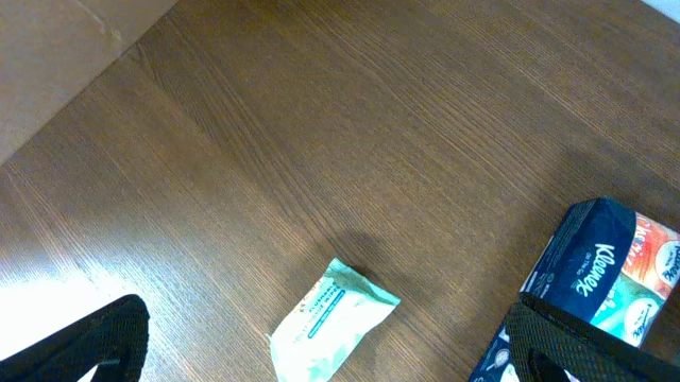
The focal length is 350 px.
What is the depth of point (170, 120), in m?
0.397
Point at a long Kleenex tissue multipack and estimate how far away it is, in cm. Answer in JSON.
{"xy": [606, 274], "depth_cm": 25.7}
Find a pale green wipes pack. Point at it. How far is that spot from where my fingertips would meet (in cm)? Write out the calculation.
Where the fingertips would meet: pixel (337, 313), depth ~ 9.5 cm
Pale green wipes pack: pixel (345, 306), depth ~ 28.7 cm
Ahead = object depth - fingertip depth = 28.7 - 9.5 = 19.2 cm
Right of the fingertips ~ 0.5 cm
Down from the fingertips ~ 6.2 cm
Straight-line distance = sqrt(ahead**2 + right**2 + down**2) = sqrt(19.2**2 + 0.5**2 + 6.2**2) = 20.2 cm
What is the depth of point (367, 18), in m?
0.395
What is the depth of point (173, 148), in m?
0.389
